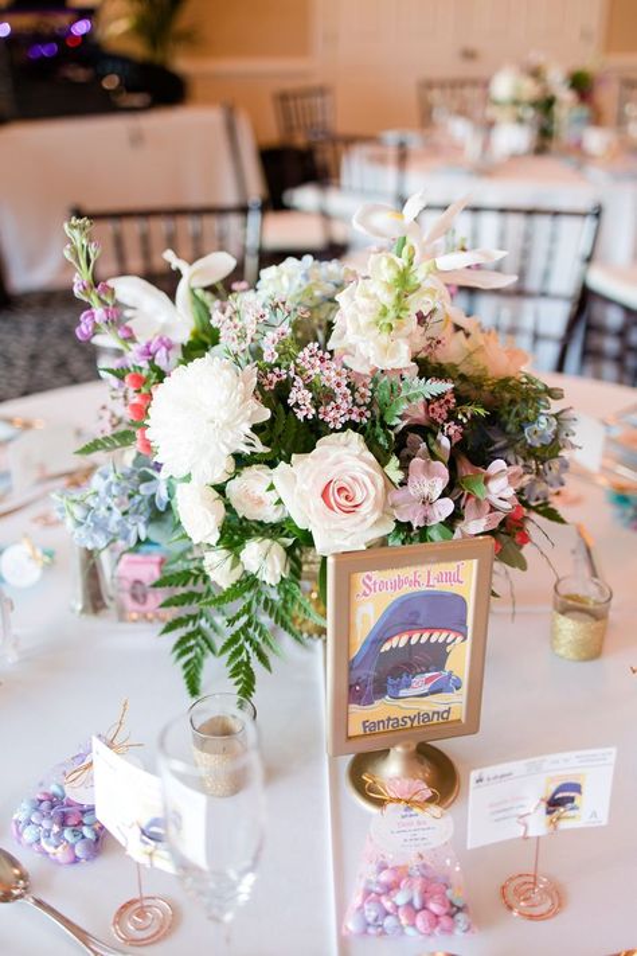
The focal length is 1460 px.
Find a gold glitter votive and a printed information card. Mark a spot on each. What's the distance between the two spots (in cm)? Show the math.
Gold glitter votive: pixel (222, 741), depth ≈ 97.6 cm
Printed information card: pixel (540, 795), depth ≈ 93.7 cm
Difference across the image ≈ 20.9 cm
Depth difference = 97.6 - 93.7 = 3.9 cm
Straight-line distance = sqrt(difference across the image^2 + depth difference^2) = sqrt(20.9^2 + 3.9^2) = 21.3 cm
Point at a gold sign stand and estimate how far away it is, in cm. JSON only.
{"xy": [405, 769], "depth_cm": 102.6}
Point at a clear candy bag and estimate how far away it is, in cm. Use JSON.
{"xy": [409, 870], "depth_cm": 93.6}
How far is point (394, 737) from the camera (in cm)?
99.3
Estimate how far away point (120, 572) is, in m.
1.192
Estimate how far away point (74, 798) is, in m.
0.979
